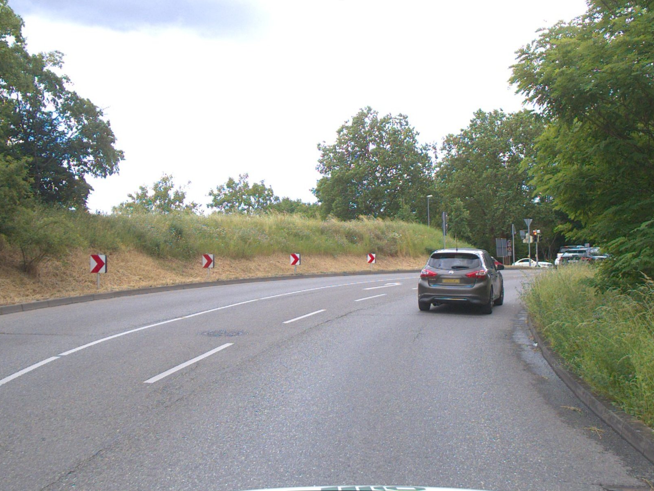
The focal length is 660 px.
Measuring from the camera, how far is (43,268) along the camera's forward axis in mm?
19632

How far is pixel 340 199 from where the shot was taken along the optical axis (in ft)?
225

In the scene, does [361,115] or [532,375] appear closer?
[532,375]

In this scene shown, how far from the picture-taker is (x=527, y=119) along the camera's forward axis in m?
9.10

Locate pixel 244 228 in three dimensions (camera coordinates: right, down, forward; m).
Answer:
(-4.43, -0.85, 35.43)

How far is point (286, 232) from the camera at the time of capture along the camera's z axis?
3763 cm

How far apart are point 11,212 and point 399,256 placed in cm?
2949

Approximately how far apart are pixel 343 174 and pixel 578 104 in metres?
60.0

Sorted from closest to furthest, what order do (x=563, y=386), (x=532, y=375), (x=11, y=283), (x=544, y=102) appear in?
(x=563, y=386)
(x=532, y=375)
(x=544, y=102)
(x=11, y=283)

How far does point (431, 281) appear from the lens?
50.6ft

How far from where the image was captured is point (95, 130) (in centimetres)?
2605

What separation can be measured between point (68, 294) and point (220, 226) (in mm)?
17203

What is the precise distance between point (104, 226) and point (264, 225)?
44.3 ft

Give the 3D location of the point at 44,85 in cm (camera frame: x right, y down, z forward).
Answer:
(-1070, -578, 2516)

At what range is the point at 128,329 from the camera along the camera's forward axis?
11.8 meters

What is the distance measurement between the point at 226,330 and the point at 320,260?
25.5 metres

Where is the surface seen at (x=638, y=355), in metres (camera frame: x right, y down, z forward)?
(2.80, 0.94, 5.88)

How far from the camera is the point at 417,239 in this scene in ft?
158

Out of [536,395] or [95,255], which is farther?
[95,255]

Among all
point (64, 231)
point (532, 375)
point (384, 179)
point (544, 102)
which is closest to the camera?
point (532, 375)

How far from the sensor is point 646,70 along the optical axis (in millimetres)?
8309

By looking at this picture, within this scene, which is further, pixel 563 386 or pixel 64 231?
pixel 64 231

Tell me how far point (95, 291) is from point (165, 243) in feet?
33.6
